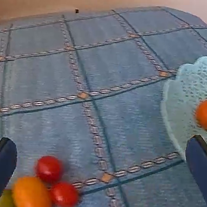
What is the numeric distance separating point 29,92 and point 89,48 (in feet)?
0.471

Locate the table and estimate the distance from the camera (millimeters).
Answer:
(42, 90), 335 millimeters

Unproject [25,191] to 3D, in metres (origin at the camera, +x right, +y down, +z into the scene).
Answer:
(-0.070, 0.082, 0.199)

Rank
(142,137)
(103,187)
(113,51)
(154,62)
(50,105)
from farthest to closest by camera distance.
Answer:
1. (113,51)
2. (154,62)
3. (50,105)
4. (142,137)
5. (103,187)

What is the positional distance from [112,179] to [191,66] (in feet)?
0.566

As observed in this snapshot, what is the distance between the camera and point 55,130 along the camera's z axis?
28.5cm

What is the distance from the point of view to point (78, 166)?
25.1 cm

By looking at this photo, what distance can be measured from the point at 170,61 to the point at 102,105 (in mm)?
144

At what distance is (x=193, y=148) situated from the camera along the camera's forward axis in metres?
0.109

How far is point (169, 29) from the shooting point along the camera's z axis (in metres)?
0.458

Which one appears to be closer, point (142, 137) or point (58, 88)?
point (142, 137)

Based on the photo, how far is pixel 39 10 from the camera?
1.090m

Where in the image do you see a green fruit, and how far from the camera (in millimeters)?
(6, 201), 198 millimeters

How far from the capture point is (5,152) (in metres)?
0.102

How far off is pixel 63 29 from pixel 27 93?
203mm

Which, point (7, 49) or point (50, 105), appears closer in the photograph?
point (50, 105)

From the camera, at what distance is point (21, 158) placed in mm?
255

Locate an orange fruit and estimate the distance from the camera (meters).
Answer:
(31, 197), 0.196 meters

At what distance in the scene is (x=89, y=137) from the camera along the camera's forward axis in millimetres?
278

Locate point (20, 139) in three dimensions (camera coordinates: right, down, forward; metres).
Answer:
(-0.099, 0.046, 0.273)
